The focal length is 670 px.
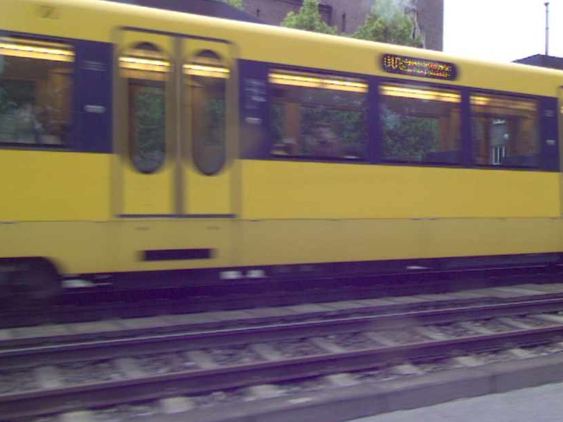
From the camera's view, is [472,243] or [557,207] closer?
[472,243]

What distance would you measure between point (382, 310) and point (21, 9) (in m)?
5.32

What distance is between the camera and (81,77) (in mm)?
9914

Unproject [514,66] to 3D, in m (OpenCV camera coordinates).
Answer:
(3.76, -2.24, 10.54)

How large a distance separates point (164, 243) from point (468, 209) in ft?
15.3

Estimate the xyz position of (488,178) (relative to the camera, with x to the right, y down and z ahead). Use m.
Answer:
(3.21, -0.47, 10.20)

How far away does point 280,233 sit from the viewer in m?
8.63

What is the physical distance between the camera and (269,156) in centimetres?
1040

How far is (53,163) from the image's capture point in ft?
24.5

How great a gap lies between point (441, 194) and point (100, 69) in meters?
5.22

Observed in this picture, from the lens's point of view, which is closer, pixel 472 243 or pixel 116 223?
pixel 116 223

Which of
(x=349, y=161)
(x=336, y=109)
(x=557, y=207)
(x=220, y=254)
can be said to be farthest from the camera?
(x=336, y=109)

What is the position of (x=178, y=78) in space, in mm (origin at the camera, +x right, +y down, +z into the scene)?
(-1198, -1519, 8094)

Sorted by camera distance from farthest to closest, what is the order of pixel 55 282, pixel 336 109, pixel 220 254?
pixel 336 109 → pixel 220 254 → pixel 55 282

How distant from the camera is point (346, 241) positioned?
29.7 ft

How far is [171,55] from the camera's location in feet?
26.5

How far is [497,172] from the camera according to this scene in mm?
10301

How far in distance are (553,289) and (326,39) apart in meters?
4.80

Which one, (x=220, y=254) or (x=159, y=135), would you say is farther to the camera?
(x=220, y=254)

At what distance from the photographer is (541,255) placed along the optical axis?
10.9 metres

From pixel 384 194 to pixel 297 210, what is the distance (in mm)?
1355

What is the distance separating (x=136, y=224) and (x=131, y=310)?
3.71 feet

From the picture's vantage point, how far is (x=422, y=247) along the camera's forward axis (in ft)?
31.7
